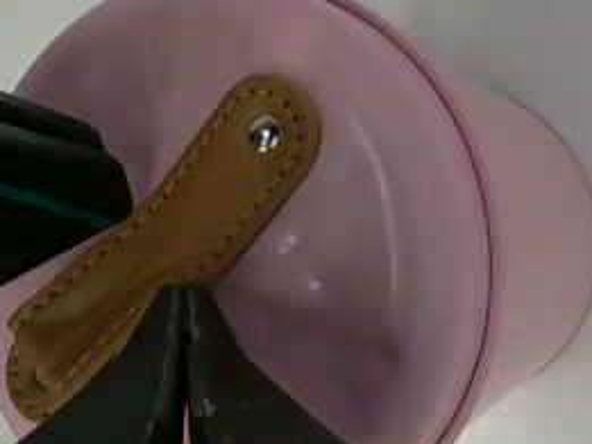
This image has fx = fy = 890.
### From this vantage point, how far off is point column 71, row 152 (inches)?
5.5 in

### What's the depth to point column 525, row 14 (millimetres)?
284 mm

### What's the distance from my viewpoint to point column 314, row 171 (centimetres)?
13.9 cm

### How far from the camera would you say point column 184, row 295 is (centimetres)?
13.9 cm

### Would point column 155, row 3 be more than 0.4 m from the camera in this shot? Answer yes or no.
no

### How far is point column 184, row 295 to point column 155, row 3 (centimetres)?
5.3 cm

